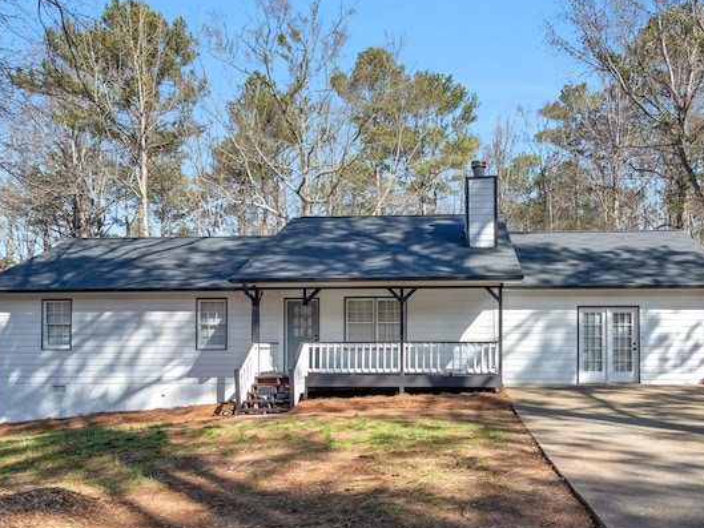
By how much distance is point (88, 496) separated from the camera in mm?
6640

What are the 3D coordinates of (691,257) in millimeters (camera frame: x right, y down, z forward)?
(8437, -166, 15894)

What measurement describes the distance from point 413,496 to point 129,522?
2.62m

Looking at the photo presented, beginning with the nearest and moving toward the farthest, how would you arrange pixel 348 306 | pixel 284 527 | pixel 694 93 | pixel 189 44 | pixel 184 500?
pixel 284 527
pixel 184 500
pixel 348 306
pixel 694 93
pixel 189 44

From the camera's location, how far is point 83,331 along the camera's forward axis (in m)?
15.8

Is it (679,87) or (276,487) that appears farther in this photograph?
(679,87)

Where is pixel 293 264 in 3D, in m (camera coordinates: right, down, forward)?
(-1.32, 0.00, 14.75)

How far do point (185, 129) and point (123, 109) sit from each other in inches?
110

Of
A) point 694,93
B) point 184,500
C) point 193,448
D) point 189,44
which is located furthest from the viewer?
point 189,44

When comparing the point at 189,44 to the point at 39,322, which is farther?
the point at 189,44

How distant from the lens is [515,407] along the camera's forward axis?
38.5 ft

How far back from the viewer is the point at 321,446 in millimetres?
8950

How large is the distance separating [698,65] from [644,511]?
1825 cm

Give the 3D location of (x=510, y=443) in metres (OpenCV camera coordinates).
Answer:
(2.12, 2.40, 8.63)

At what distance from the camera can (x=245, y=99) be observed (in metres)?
28.2

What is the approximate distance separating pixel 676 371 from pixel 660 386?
0.62m

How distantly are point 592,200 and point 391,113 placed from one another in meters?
13.3

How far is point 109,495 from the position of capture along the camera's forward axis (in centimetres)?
695

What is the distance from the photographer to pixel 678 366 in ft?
47.8

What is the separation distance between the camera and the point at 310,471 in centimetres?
772

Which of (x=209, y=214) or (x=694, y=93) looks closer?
(x=694, y=93)

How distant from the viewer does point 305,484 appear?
7182 mm

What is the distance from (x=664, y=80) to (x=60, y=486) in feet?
66.9
